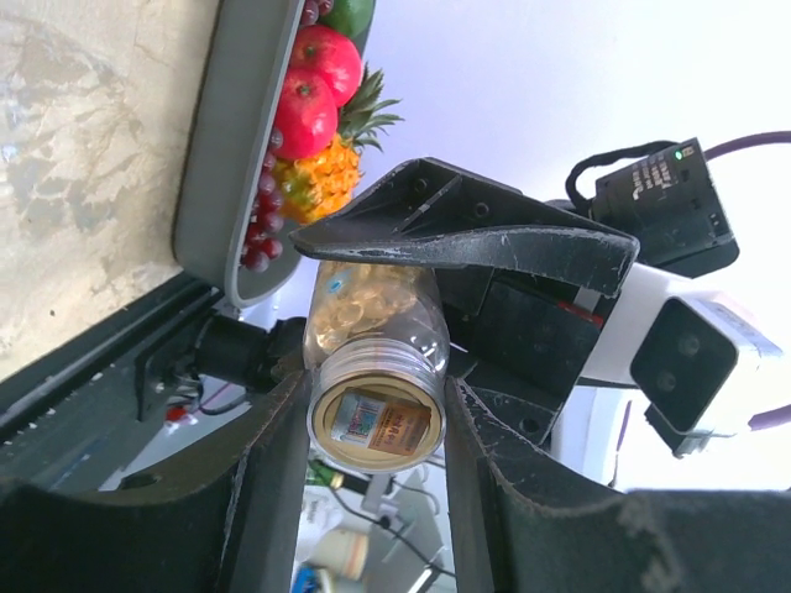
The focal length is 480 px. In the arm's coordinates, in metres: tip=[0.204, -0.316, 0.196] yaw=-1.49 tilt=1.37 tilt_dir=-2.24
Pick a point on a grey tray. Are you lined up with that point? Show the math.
Grey tray: pixel (256, 30)
Spot straight below the gripper: (322, 364)
Error right in the picture ≈ 0.179 m (measured parallel to the ground, though from here the point appears left of the landing spot)
Error up in the picture ≈ -0.185 m (measured parallel to the ground, though from here the point appears above the landing spot)
Picture right, in the arm's axes = (cos(yaw), sin(yaw)) = (cos(-1.49), sin(-1.49)) = (0.081, -0.997)
Picture up, in the arm's axes = (-sin(yaw), cos(yaw)) = (0.997, 0.081)
Move = error right · picture right + error up · picture up = 0.179 · (0.081, -0.997) + (-0.185) · (0.997, 0.081) = (-0.170, -0.193) m
New position = tip + move = (0.204, -0.316) + (-0.170, -0.193) = (0.034, -0.509) m
Distance to move = √((-0.170)² + (-0.193)²) = 0.257 m
Lined up (within 0.02 m)? 0.257 ≥ 0.02, so no
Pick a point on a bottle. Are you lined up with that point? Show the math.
Bottle: pixel (377, 340)
Spot straight below the gripper: (322, 364)
Error right in the picture ≈ 0.013 m
Error up in the picture ≈ 0.007 m
Picture right, in the arm's axes = (cos(yaw), sin(yaw)) = (cos(-1.49), sin(-1.49)) = (0.081, -0.997)
Picture up, in the arm's axes = (-sin(yaw), cos(yaw)) = (0.997, 0.081)
Move = error right · picture right + error up · picture up = 0.013 · (0.081, -0.997) + 0.007 · (0.997, 0.081) = (0.008, -0.012) m
New position = tip + move = (0.204, -0.316) + (0.008, -0.012) = (0.212, -0.328) m
Distance to move = √(0.008² + (-0.012)²) = 0.014 m
Lined up (within 0.02 m)? 0.014 < 0.02, so yes
